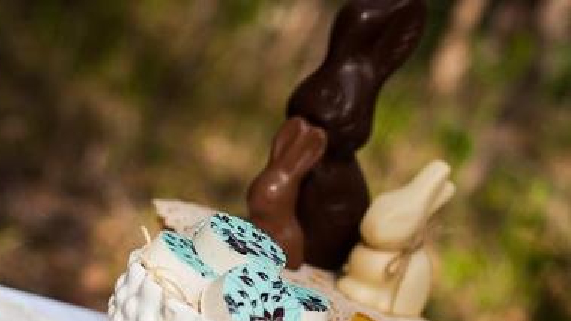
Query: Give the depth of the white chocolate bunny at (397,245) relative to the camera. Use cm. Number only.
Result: 123
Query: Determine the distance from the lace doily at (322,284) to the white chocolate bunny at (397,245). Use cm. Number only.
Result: 6
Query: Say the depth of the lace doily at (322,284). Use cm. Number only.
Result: 123
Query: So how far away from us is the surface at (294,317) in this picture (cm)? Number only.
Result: 102
